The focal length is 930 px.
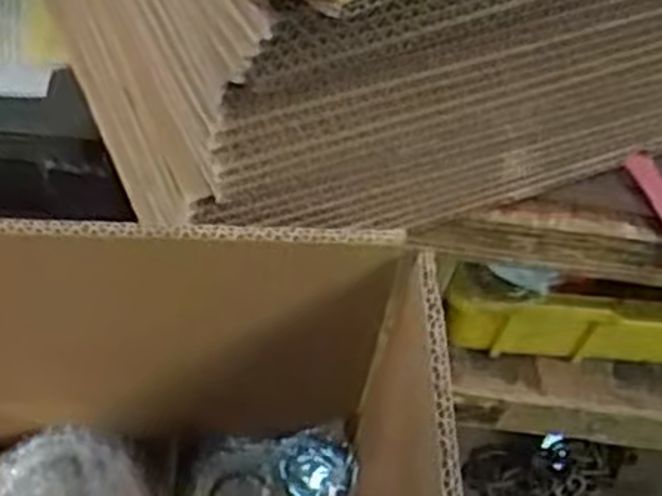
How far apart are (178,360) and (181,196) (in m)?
0.115

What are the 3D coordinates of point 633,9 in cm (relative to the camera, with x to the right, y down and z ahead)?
(12.7, -10.0, 42.3)

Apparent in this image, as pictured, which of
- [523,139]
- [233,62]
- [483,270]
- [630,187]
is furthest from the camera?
[483,270]

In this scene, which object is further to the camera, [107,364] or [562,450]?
[562,450]

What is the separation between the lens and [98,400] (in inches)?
19.84

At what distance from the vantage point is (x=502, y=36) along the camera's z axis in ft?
1.293

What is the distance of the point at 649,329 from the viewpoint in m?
0.643

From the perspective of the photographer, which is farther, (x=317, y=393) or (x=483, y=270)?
(x=483, y=270)

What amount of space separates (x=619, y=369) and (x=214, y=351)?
1.146 ft

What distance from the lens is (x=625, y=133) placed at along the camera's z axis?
1.625 ft

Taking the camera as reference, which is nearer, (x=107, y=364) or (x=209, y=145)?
(x=209, y=145)

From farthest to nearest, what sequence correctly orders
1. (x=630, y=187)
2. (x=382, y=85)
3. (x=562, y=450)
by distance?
(x=562, y=450)
(x=630, y=187)
(x=382, y=85)

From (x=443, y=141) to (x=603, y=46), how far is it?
7.9 cm

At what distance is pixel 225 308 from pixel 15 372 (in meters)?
0.137

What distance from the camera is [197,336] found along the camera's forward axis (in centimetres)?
47.0

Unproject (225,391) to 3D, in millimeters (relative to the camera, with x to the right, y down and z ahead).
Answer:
(-58, 79, 502)

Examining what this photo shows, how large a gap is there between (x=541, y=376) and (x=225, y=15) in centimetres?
43.6

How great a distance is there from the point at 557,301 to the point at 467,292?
0.190ft

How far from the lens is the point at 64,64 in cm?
52.0

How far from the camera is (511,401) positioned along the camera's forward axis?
68.1 cm

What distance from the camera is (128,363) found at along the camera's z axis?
486 millimetres

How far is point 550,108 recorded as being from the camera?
45.0 centimetres

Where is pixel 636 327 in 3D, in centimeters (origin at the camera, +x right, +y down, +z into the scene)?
(20.1, 5.4, 64.1)
